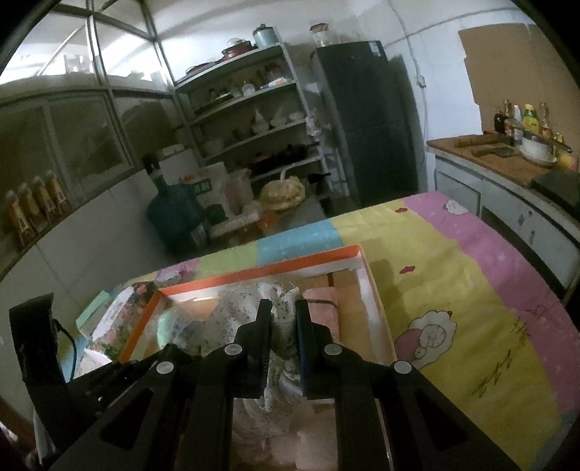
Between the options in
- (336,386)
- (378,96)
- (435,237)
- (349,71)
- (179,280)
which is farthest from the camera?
(378,96)

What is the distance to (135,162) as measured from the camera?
1.036 metres

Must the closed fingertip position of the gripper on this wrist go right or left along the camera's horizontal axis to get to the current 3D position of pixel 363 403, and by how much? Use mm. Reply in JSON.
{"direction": "right", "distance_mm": 21}

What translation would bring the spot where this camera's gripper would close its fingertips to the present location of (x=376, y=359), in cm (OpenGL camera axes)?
(7.2, -5.4, -2.3)

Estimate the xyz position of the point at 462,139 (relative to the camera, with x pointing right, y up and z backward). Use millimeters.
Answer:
(792, 482, -675)

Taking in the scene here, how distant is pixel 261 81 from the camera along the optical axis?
65.08 inches

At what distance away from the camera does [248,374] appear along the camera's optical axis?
0.225 ft

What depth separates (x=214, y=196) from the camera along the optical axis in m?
1.267

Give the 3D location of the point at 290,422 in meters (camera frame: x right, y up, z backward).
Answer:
(0.003, -0.103, -0.102)

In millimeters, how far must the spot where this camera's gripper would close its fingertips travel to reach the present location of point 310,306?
79

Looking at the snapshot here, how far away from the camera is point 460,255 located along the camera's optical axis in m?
0.198

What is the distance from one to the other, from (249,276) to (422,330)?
0.200 meters

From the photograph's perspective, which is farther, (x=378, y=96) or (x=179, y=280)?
(x=378, y=96)

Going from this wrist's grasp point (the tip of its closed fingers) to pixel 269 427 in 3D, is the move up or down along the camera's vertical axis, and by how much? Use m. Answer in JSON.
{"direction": "down", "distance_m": 0.066}

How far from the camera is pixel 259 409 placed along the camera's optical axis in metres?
0.098

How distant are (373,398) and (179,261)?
118.2 cm

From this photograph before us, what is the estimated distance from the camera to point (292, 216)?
1.117 meters

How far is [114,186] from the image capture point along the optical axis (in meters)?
0.745

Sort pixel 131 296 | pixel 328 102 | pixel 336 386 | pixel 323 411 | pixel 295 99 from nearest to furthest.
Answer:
pixel 336 386 < pixel 323 411 < pixel 131 296 < pixel 328 102 < pixel 295 99

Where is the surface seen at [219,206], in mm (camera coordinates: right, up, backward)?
(-391, 244, -1279)

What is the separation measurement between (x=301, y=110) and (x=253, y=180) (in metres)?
0.807

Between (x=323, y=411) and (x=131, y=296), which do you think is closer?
(x=323, y=411)

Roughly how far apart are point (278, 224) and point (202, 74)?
4.963ft

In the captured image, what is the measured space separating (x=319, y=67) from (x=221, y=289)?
174.7cm

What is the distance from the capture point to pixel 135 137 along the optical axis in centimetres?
105.6

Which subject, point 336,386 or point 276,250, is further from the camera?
point 276,250

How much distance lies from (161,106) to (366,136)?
174.8 cm
